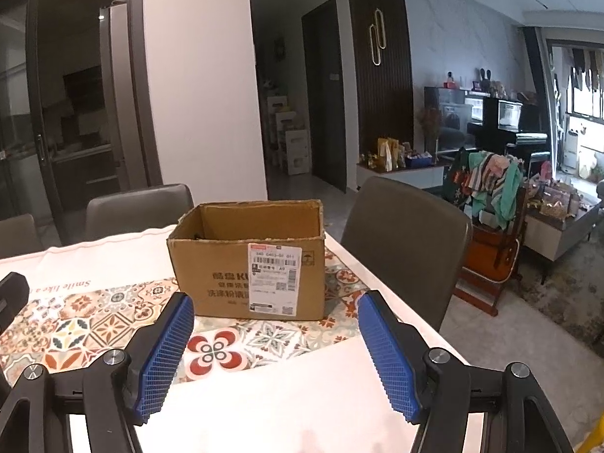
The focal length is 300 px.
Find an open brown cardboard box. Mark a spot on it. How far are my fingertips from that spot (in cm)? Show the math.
Where the fingertips would meet: at (277, 299), depth: about 12.9 cm
Open brown cardboard box: at (251, 269), depth: about 42.8 cm
Forward = object depth - fingertip depth = 42.8 - 12.9 = 29.9 cm
Right of the fingertips: about -3.4 cm
Down from the fingertips: about 4.1 cm
Total distance = sqrt(forward^2 + right^2 + down^2) = sqrt(29.9^2 + (-3.4)^2 + 4.1^2) = 30.4 cm
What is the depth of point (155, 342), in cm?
8.4
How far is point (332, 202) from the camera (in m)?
2.99
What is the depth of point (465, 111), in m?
2.79
